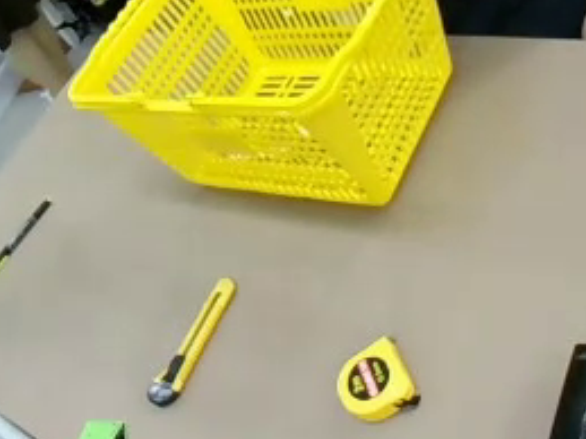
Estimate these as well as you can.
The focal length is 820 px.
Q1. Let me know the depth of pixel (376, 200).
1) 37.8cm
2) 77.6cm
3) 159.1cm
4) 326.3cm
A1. 2

